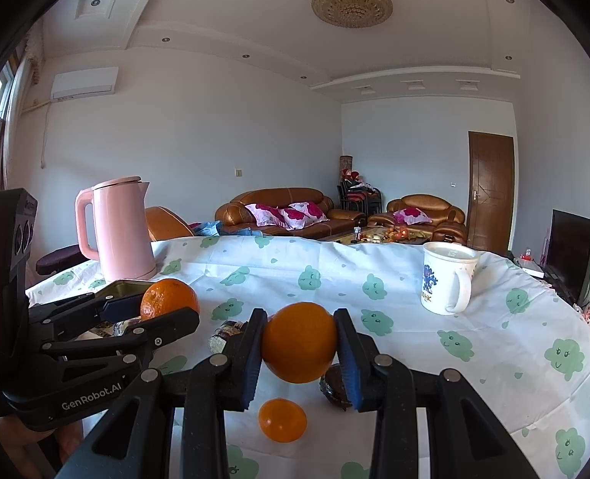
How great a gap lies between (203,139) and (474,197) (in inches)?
165.83

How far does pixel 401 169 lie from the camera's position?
388.8 cm

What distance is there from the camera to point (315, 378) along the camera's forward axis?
0.095 metres

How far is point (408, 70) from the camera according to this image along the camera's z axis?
2.593 m

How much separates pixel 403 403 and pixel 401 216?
3583 mm

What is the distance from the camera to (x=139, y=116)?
189.9 centimetres

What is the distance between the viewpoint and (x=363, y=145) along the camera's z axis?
4.308 meters

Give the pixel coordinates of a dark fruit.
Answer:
[331,387]

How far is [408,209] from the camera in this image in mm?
3286

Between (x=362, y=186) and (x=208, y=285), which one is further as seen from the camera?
(x=362, y=186)

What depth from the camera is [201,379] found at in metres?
0.062

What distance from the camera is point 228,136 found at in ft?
9.196

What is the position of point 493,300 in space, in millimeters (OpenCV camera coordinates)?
(325, 94, 271)

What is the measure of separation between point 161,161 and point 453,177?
4335 millimetres

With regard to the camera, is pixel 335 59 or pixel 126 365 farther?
pixel 335 59

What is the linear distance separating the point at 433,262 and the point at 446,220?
345.0 cm

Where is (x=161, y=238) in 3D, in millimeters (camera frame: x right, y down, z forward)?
(-801, -14, 1253)
